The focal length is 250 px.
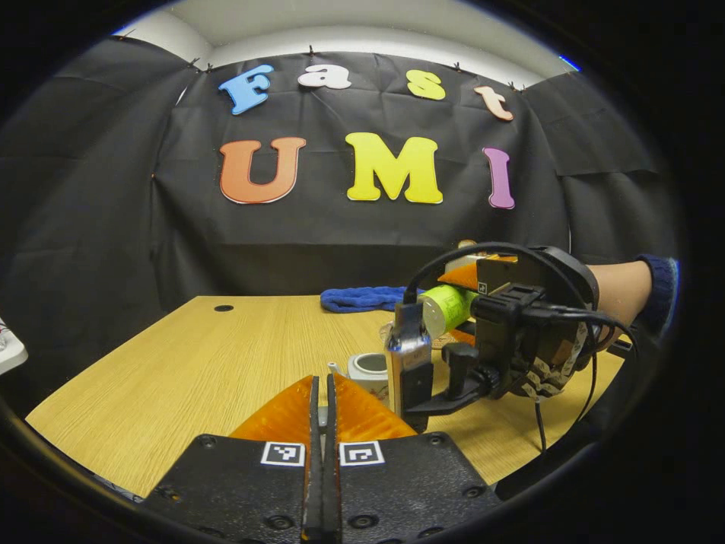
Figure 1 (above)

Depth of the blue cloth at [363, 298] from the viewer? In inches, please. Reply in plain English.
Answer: The blue cloth at [363, 298] appears at a camera distance of 24.6 inches.
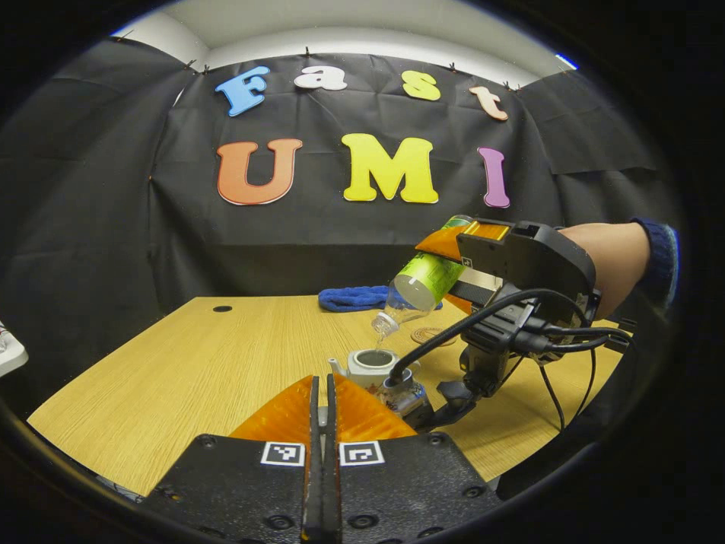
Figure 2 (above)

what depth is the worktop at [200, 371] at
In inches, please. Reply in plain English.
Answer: From where the picture was taken, the worktop at [200, 371] is about 10.2 inches away.
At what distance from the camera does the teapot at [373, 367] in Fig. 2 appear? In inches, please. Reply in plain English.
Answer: As far as I can tell, the teapot at [373, 367] in Fig. 2 is 9.5 inches from the camera.
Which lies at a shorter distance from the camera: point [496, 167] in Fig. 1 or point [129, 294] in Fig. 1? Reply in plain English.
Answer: The nearer to the camera, of point [496, 167] in Fig. 1 and point [129, 294] in Fig. 1, is point [129, 294] in Fig. 1.
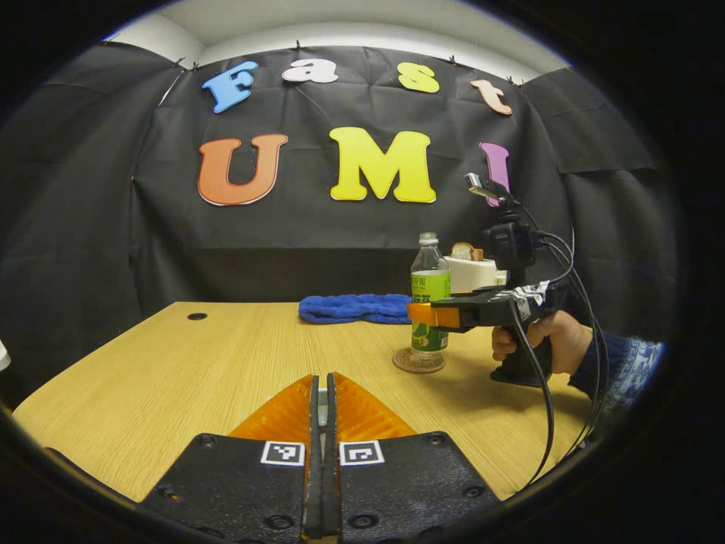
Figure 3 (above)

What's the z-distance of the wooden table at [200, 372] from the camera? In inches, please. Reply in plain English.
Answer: The camera is separated from the wooden table at [200, 372] by 10.6 inches.
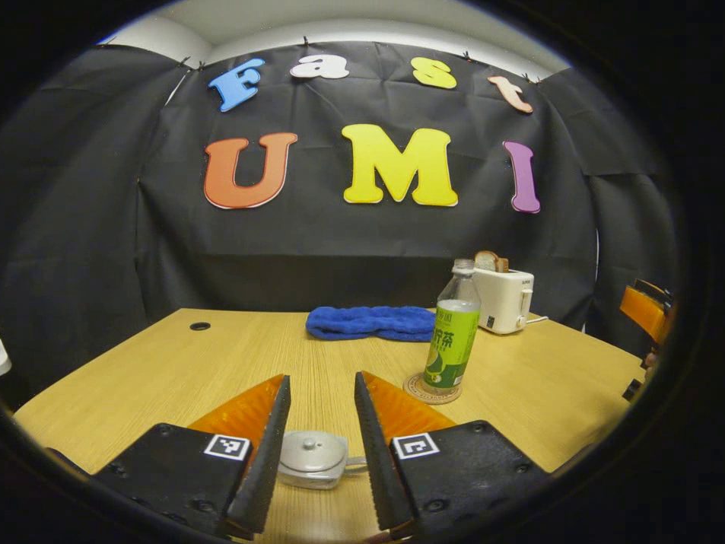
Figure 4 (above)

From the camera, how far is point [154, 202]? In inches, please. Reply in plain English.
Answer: The range from the camera to point [154, 202] is 21.6 inches.
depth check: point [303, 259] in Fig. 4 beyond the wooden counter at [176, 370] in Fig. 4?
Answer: yes
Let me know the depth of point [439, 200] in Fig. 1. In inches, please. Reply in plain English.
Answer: The depth at point [439, 200] in Fig. 1 is 30.9 inches.
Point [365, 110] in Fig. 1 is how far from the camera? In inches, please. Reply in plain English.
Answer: The camera sees point [365, 110] in Fig. 1 at a depth of 28.6 inches.
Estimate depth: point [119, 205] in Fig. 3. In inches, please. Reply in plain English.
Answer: Looking through the camera, point [119, 205] in Fig. 3 is about 18.1 inches away.
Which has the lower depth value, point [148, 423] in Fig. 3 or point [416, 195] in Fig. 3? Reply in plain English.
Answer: Out of point [148, 423] in Fig. 3 and point [416, 195] in Fig. 3, closest to the camera is point [148, 423] in Fig. 3.
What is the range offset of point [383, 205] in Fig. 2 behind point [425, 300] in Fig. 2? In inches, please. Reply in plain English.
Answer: The camera's distance to point [383, 205] in Fig. 2 is greater than its distance to point [425, 300] in Fig. 2 by 19.6 inches.
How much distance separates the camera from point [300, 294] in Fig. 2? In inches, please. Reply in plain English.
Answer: As far as I can tell, point [300, 294] in Fig. 2 is 29.5 inches from the camera.
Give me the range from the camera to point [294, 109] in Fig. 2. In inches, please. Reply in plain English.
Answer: The distance between the lens and point [294, 109] in Fig. 2 is 27.4 inches.
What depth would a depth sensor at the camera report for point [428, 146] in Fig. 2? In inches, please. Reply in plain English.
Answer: The depth of point [428, 146] in Fig. 2 is 30.8 inches.
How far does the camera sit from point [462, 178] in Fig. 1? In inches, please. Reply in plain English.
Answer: Point [462, 178] in Fig. 1 is at a depth of 31.1 inches.
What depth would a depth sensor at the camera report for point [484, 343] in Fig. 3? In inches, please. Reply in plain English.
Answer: In camera coordinates, point [484, 343] in Fig. 3 has a depth of 16.9 inches.
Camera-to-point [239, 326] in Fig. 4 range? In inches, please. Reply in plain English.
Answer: The distance from the camera to point [239, 326] in Fig. 4 is 20.0 inches.
